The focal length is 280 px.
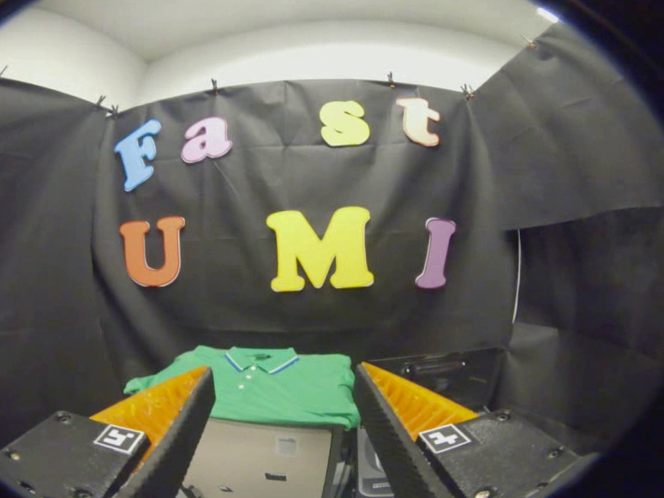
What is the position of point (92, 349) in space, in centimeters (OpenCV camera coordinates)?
(-97.8, 47.8, 74.4)

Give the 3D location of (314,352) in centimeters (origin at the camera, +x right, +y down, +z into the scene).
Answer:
(-5.8, 44.9, 97.8)

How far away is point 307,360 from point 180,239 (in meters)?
0.744

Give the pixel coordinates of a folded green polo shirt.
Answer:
(281,387)

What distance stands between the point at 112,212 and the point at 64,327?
0.623 m

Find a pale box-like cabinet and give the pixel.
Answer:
(260, 477)

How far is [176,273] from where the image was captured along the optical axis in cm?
94.4

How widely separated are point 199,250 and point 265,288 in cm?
30.4

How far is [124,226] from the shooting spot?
3.085ft

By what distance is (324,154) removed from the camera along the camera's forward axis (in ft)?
3.297

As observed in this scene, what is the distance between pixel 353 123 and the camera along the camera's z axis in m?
1.021

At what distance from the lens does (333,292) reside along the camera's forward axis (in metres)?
0.974

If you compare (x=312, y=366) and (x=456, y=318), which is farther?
(x=456, y=318)

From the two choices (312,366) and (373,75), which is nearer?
(312,366)

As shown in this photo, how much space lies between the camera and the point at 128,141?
3.171 ft

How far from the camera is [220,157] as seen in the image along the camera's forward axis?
0.986 m

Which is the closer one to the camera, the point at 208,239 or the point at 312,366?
the point at 312,366

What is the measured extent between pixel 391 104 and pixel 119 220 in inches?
52.71

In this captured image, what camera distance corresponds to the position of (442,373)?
0.584 metres

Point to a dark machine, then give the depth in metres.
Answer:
(439, 371), 0.585 metres
